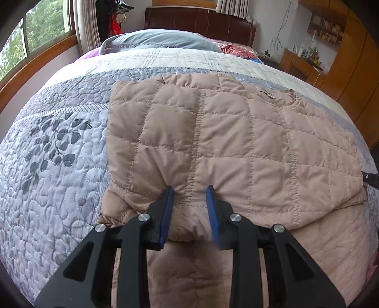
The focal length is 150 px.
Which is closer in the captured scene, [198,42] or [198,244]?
[198,244]

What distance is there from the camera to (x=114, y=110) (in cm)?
14.1

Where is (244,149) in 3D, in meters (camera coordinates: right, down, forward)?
(0.055, -0.007, 0.141)

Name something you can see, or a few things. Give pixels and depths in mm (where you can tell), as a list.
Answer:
- tan quilted jacket (237, 142): 144 mm
- grey pillow (161, 40): 578 mm
- dark headboard (201, 21)

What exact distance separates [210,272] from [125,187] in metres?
0.10

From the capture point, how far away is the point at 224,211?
0.296ft

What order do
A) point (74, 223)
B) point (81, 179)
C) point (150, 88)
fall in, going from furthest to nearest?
point (150, 88)
point (81, 179)
point (74, 223)

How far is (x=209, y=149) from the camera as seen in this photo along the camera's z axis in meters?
0.14

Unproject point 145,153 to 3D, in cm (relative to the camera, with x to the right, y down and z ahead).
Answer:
(-4.0, -0.2, 12.7)

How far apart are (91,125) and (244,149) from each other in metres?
0.20

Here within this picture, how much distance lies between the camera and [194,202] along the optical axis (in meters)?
0.12

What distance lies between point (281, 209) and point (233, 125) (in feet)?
0.34

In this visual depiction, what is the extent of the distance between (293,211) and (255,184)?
0.06 m

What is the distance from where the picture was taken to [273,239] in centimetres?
6.0

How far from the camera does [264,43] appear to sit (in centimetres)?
174.6

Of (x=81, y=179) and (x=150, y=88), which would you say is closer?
(x=81, y=179)

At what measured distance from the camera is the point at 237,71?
0.32m

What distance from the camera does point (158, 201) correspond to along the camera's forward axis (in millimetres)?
99
